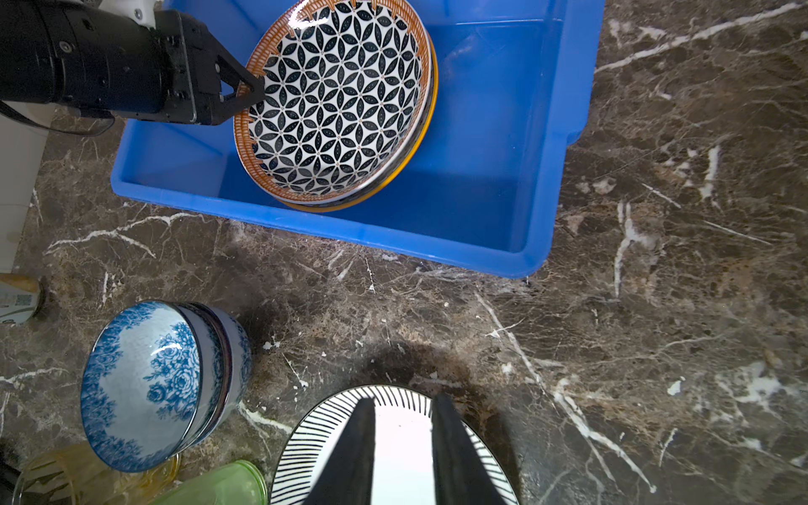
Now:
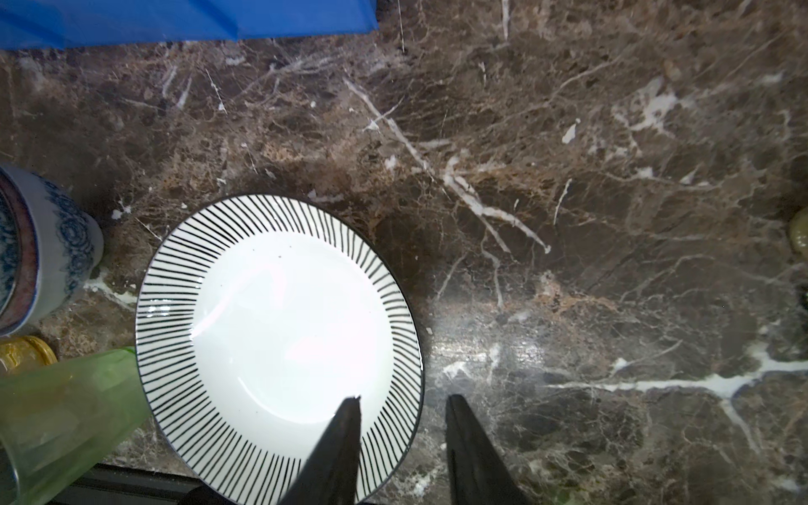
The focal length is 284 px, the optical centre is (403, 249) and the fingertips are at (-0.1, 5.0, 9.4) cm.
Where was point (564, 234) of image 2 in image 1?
[670, 479]
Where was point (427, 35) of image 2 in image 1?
[549, 277]
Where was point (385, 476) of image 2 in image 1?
out of view
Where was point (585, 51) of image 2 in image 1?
[688, 322]
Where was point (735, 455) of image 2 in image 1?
out of view
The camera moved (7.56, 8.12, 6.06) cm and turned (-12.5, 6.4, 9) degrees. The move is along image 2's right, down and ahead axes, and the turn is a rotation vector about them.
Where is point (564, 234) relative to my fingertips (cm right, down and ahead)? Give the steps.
Match in image 1: (670, 479)
Lens distortion: small, but non-square pixels can throw off triangulation
Depth by eye: about 17.9 cm
Right of the camera = (x - centre x) * depth / focal length = (564 - 403) * 17.9 / 284 = 10.1 cm
Down from the camera = (y - centre y) * depth / focal length = (234 - 249) * 17.9 / 284 = -0.9 cm
Offset = (right, down, depth) - fingertips = (10.1, -0.9, 17.9) - (-0.1, 5.0, 9.4) = (10.2, -5.9, 8.5) cm
If I closed now, would that point be between the fingertips? no
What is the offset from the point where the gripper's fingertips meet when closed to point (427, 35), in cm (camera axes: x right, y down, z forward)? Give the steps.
Match in image 1: (549, 277)
Lens distortion: small, but non-square pixels can throw off triangulation
Depth by eye: about 18.2 cm
Right of the camera: about 1.5 cm
Down from the camera: about -12.9 cm
Offset = (right, down, depth) - fingertips = (1.5, -12.9, 18.2) - (-0.1, 5.0, 9.4) = (1.6, -17.9, 8.8) cm
If I closed now, would that point be between the fingertips? no
